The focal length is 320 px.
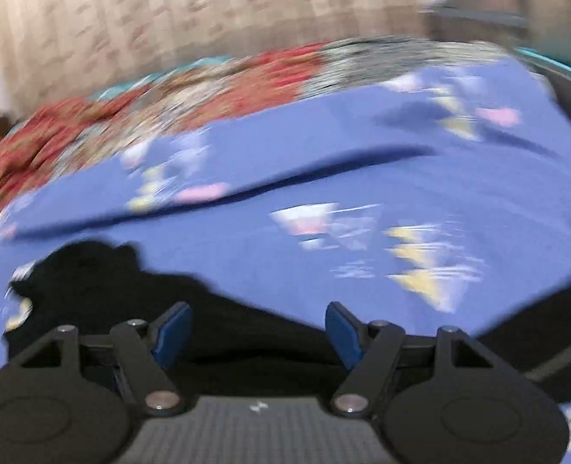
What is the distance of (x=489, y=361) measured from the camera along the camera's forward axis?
0.067m

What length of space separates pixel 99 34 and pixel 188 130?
0.948m

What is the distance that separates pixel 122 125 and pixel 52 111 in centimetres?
57.0

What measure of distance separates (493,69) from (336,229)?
521 millimetres

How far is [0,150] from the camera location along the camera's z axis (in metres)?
0.762

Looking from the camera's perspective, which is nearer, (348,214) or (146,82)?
(348,214)

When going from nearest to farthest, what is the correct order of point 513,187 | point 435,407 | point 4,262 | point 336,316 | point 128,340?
1. point 435,407
2. point 128,340
3. point 336,316
4. point 513,187
5. point 4,262

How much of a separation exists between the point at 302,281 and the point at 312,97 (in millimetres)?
391

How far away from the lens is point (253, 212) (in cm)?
48.7

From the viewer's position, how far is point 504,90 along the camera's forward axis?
1.594 ft

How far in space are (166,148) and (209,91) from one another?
0.776 ft

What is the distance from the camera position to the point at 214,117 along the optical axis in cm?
60.3

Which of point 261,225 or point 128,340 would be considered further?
point 261,225

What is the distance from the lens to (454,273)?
29.7cm

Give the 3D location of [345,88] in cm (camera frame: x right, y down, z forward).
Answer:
(12.2, -28.1, 58.5)

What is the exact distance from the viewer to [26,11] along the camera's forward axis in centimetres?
85.4

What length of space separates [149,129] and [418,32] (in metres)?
1.132

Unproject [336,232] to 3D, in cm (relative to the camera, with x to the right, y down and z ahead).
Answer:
(6.4, 0.0, 40.3)

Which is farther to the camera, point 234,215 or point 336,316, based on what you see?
point 234,215

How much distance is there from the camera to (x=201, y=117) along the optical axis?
2.020 feet

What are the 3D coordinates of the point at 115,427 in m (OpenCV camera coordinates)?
(-0.029, 0.035, 0.044)

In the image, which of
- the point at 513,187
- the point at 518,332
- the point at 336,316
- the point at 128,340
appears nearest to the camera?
the point at 128,340

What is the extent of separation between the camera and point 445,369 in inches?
2.57
